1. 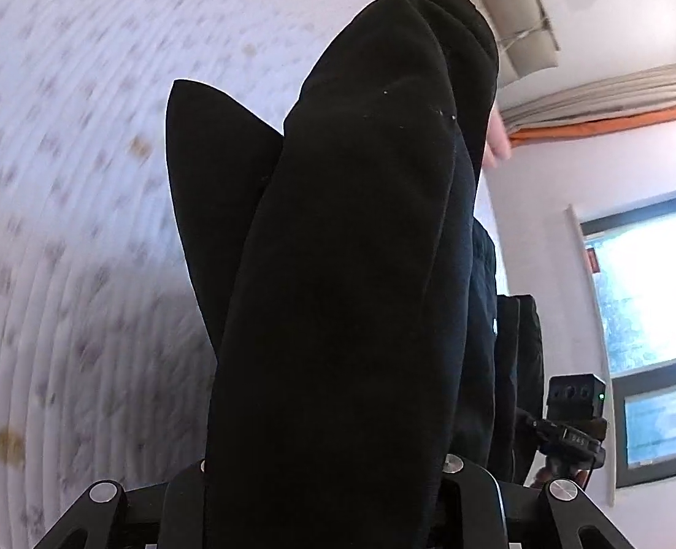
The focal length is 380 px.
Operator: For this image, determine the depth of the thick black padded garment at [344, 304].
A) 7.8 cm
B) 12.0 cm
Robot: A)
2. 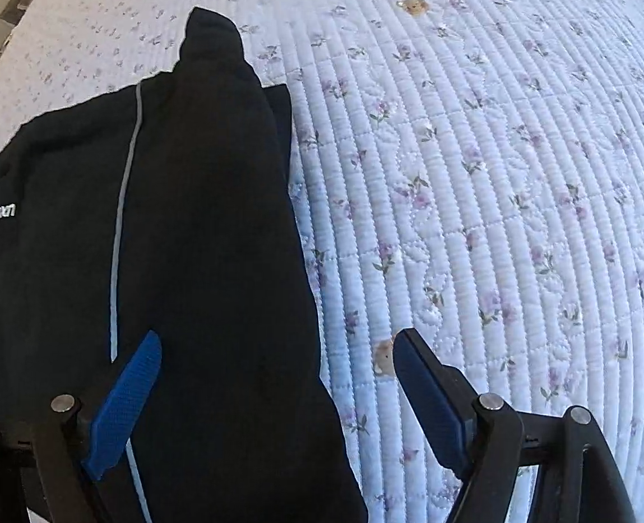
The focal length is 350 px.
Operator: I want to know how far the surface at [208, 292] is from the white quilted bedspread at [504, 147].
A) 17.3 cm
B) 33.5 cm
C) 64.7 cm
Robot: A)
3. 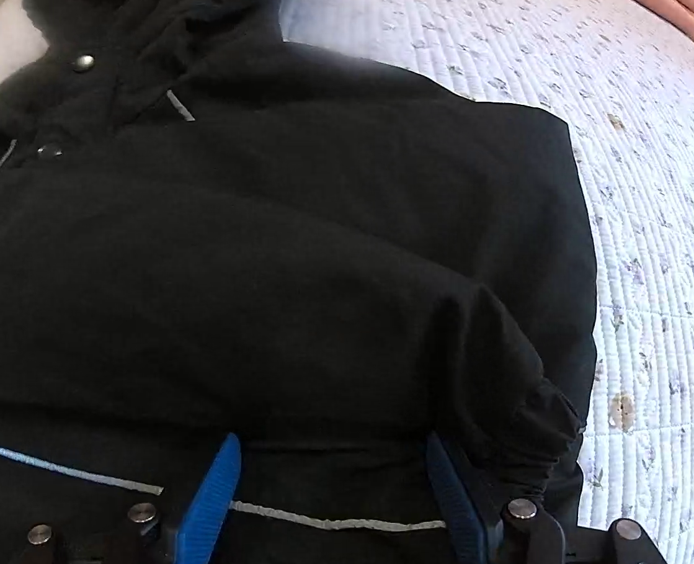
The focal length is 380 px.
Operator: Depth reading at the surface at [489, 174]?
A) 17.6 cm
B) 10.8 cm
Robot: A)
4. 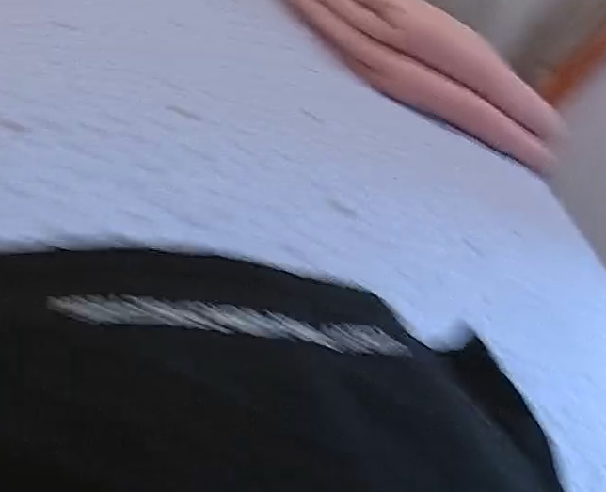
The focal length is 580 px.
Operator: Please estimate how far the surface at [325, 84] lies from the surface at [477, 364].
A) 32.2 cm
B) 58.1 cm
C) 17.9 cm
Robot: B)
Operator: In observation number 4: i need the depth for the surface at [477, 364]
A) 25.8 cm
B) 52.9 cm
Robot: B)
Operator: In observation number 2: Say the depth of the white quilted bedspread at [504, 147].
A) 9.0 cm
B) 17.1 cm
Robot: B)
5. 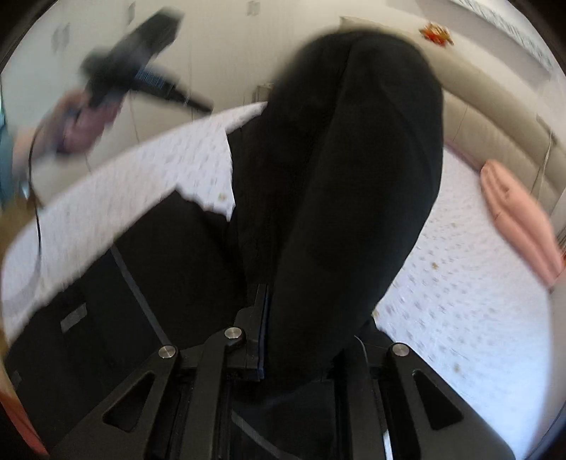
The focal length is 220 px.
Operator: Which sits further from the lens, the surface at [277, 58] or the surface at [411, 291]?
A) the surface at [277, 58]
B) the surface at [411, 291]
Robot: A)
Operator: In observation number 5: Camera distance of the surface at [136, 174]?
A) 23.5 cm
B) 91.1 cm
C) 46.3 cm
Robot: C)
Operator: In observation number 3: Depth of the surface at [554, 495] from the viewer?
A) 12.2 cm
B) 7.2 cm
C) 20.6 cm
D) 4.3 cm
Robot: A)
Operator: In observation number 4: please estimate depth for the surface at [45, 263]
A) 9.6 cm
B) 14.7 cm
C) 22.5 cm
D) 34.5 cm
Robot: D)
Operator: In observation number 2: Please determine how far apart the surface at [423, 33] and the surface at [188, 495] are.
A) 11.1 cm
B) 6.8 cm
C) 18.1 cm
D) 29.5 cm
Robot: D)
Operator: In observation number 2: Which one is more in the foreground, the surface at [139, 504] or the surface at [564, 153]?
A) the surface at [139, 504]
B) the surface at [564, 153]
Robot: A)
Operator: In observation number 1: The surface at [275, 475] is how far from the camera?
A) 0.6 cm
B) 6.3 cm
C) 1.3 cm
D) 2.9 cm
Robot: B)
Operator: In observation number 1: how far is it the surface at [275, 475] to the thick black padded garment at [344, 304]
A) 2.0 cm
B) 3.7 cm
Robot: B)
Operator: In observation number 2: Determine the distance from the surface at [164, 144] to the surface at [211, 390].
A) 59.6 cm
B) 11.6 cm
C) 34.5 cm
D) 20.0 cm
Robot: B)
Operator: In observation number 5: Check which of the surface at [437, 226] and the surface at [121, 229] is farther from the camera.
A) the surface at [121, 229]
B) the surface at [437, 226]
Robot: B)
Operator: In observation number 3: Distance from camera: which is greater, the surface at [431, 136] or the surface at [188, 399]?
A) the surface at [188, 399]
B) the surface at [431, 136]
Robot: B)
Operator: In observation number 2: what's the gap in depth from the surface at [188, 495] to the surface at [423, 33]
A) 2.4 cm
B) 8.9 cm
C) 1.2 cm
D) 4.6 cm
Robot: B)
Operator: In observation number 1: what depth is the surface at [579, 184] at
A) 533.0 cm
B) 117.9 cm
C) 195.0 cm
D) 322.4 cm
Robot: C)
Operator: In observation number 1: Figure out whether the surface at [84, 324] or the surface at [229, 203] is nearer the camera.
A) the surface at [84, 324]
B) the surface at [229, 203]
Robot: B)
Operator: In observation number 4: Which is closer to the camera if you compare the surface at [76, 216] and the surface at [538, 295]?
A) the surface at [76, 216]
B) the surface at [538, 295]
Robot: A)
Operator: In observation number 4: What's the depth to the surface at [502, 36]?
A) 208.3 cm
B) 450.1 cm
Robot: A)
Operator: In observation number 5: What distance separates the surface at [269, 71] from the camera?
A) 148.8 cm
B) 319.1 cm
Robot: A)
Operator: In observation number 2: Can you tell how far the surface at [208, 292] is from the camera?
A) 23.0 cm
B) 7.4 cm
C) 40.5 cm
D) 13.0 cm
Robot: D)
